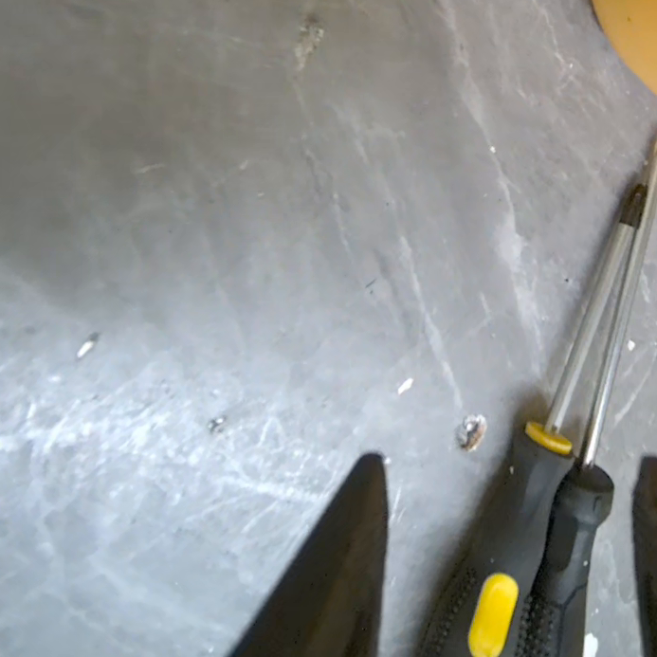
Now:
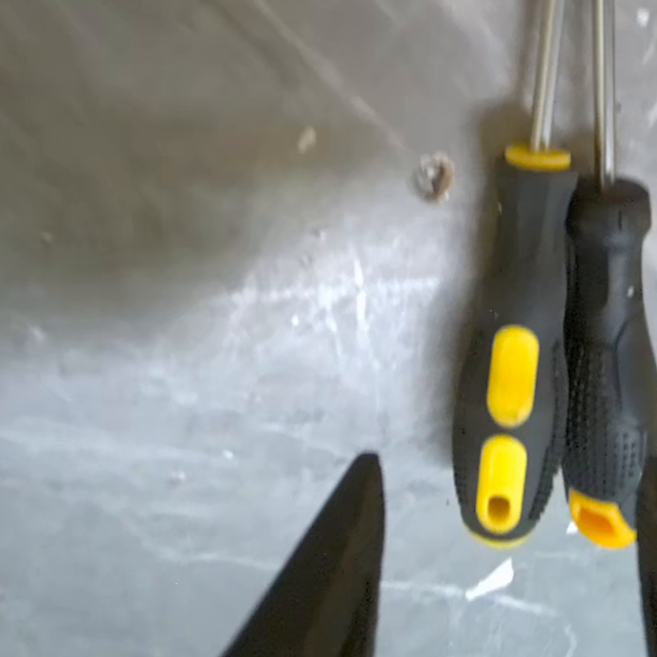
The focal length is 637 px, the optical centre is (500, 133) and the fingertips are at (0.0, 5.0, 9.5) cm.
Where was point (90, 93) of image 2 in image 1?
[294, 322]
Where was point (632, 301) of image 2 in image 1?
[583, 571]
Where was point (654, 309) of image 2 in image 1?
[590, 581]
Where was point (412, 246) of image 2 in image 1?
[439, 483]
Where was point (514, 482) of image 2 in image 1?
out of view
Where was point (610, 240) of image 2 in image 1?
[581, 517]
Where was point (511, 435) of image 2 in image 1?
out of view
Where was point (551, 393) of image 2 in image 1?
[515, 639]
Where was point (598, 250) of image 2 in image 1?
[571, 523]
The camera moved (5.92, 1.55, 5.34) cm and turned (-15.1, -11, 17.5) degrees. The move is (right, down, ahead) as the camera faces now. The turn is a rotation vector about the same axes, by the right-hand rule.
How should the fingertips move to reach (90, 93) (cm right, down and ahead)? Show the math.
In image 1: (294, 322)
Lens distortion: small
Without the rotation = (294, 322) rotated by (15.1, 11, -17.5) degrees = (464, 178)
Parallax in x = 464 - 90 = 374 px
Pixels from centre = 464 - 500 = -36 px
Depth = (focal length * move right - pixels from centre * move ahead) / parallax = (637 * 5.92 - (-36) * 5.34) / 374 = (3771.04 - (-192.24)) / 374 = 3963.28 / 374 = 10.6 cm
Right of the camera = (x - centre x) * depth / focal length = (90 - 500) * 10.6 / 637 = -6.8 cm
Down from the camera = (y - centre y) * depth / focal length = (93 - 133) * 10.6 / 637 = -0.7 cm
From the fingertips = (right, down, depth) - fingertips = (-6.8, -0.7, 10.6) - (0.0, 5.0, 9.5) = (-6.8, -5.7, 1.1) cm
If I closed now, would that point be between the fingertips? no
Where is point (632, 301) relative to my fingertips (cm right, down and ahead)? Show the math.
In image 1: (583, 571)
Lens distortion: small
Without the rotation = (583, 571) rotated by (15.1, 11, -17.5) degrees = (790, 319)
Parallax in x = 790 - 632 = 158 px
Pixels from centre = 790 - 500 = 290 px
Depth = (focal length * move right - pixels from centre * move ahead) / parallax = (637 * 5.92 - 290 * 5.34) / 158 = (3771.04 - 1548.6) / 158 = 2222.44 / 158 = 14.1 cm
Right of the camera ~ 2.9 cm
Down from the camera ~ 3.5 cm
From the fingertips = (right, down, depth) - fingertips = (2.9, 3.5, 14.1) - (0.0, 5.0, 9.5) = (2.9, -1.5, 4.6) cm
If I closed now, would that point be between the fingertips? no
